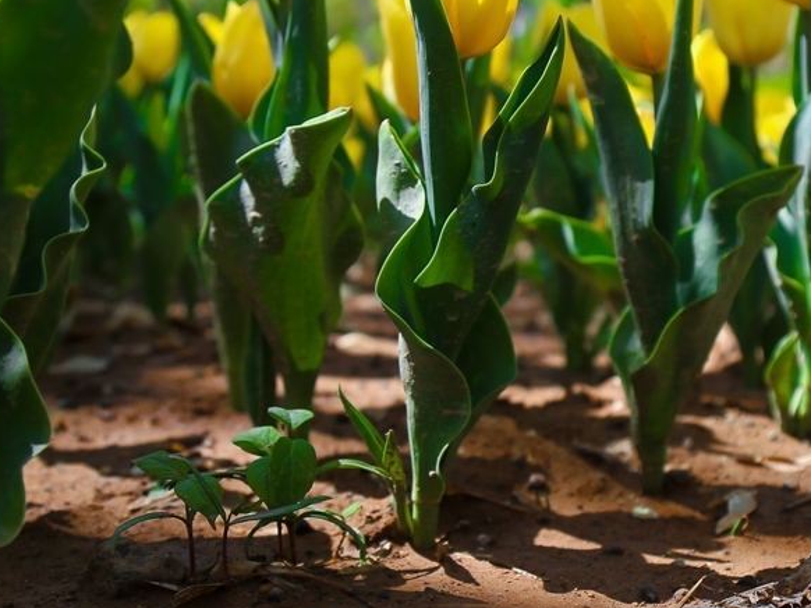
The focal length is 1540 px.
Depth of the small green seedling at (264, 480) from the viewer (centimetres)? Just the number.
44.1
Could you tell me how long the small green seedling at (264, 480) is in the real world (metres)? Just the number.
0.083
